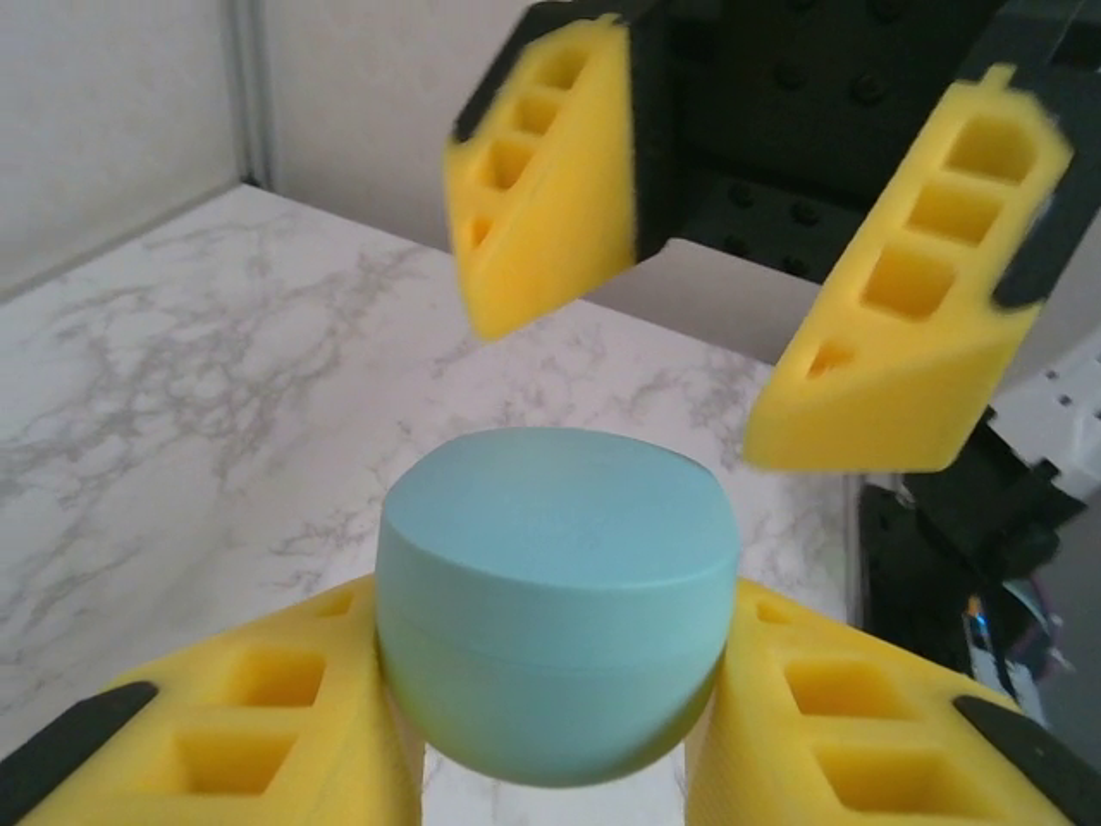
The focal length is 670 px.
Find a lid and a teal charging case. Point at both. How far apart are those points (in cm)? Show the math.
Lid: pixel (541, 546), depth ≈ 6.0 cm
Teal charging case: pixel (556, 575), depth ≈ 5.6 cm
Difference across the image ≈ 0.2 cm
Depth difference = 6.0 - 5.6 = 0.4 cm
Straight-line distance = sqrt(difference across the image^2 + depth difference^2) = sqrt(0.2^2 + 0.4^2) = 0.4 cm
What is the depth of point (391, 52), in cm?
70.1
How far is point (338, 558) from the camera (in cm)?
42.7
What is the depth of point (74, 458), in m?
0.446
